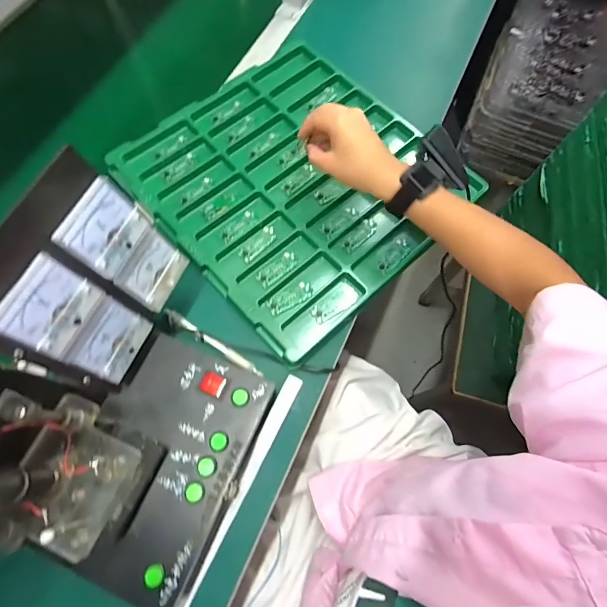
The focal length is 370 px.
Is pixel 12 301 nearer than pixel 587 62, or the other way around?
pixel 12 301

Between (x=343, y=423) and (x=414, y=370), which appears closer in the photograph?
(x=343, y=423)

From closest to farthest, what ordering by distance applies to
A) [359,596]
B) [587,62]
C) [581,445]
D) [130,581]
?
[581,445]
[359,596]
[130,581]
[587,62]

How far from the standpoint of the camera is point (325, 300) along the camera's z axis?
18.16 inches

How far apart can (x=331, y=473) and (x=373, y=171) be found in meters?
0.388

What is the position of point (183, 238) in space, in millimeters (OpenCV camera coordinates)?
(-155, -84, 480)

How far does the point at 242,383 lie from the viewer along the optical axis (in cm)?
38.1

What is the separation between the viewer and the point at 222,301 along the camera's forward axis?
0.473m

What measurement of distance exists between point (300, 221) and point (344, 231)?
61 millimetres

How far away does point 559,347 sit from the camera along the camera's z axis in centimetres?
30.4

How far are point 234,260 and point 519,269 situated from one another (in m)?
0.324

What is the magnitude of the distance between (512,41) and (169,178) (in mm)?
811

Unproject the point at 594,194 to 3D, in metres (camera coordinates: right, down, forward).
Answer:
(0.428, -0.160, 0.547)

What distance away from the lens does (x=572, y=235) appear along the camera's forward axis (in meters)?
0.573

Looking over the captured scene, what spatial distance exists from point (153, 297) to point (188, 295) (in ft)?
0.329

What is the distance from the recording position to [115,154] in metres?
0.518

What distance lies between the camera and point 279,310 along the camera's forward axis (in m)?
0.453

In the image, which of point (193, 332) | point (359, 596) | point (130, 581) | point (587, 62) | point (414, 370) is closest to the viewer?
point (359, 596)

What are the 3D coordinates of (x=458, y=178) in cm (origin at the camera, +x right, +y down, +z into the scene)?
(16.6, -13.4, 39.8)

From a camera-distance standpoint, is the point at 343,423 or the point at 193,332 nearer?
the point at 193,332

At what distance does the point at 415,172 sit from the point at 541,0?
0.845 meters

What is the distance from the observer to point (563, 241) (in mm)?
596

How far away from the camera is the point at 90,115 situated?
25.04 inches
